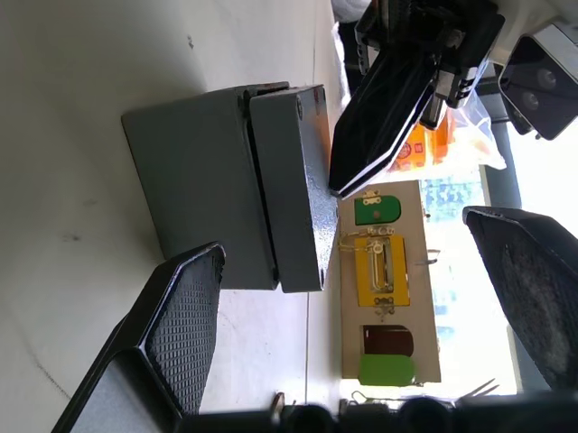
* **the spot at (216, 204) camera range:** 11.6 centimeters.
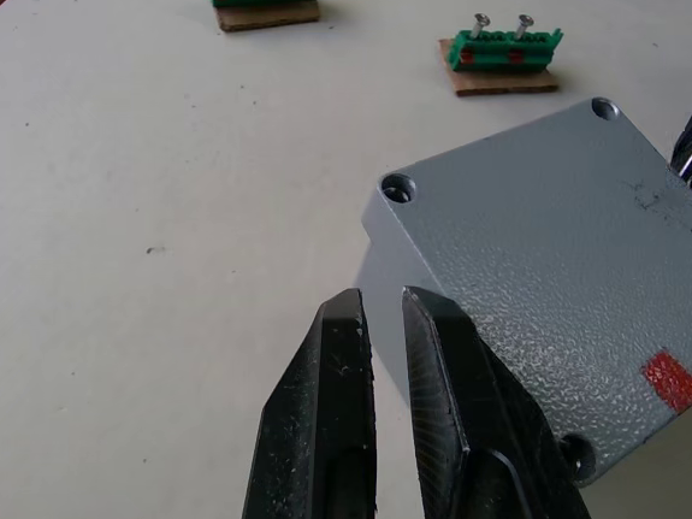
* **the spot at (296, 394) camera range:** 6.9 centimeters.
